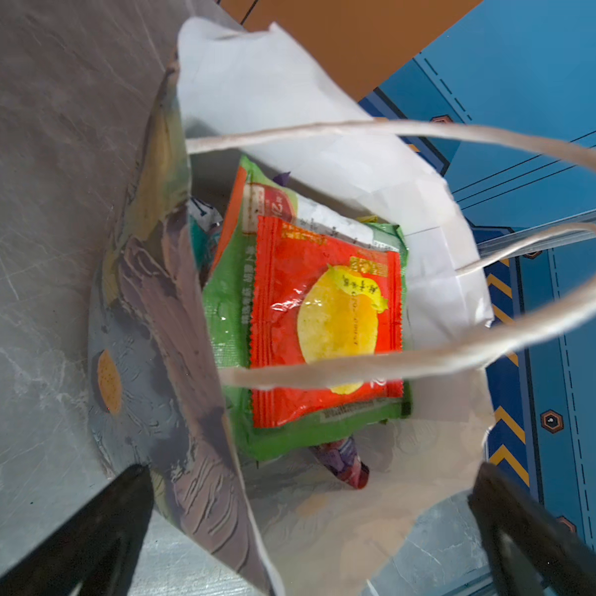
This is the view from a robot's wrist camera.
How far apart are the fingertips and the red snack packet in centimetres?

7.8 cm

